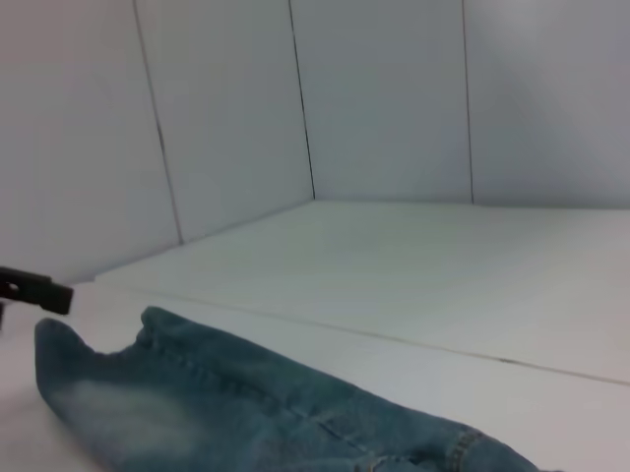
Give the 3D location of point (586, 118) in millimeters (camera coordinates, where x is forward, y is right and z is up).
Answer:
(986, 434, 196)

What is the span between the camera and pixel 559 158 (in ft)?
3.37

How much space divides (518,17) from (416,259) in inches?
18.41

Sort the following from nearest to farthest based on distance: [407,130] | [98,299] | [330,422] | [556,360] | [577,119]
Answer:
[330,422] < [556,360] < [98,299] < [577,119] < [407,130]

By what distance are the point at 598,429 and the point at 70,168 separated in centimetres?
80.0

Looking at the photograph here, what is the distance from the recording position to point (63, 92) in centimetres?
89.8

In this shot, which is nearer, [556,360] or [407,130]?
[556,360]

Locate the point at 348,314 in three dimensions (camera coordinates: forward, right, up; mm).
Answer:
(670, 31, -86)

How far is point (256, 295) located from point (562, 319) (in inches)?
14.54

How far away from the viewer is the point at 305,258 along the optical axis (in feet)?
3.03

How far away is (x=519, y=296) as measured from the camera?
664mm

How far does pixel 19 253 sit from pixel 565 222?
83.2 centimetres

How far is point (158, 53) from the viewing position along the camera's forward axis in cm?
101.5

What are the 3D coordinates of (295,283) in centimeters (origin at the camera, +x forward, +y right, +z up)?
(80.5, -3.5, -6.3)

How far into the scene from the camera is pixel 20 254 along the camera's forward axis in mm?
876

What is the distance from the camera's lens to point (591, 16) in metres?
0.94

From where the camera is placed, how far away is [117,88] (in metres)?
0.96

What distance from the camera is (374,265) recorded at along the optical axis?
33.30 inches

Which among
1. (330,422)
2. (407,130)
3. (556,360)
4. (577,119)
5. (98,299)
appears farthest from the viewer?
(407,130)

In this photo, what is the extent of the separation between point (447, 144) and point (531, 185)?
0.17 metres

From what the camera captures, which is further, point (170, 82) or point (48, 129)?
point (170, 82)

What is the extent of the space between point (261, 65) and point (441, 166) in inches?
16.13
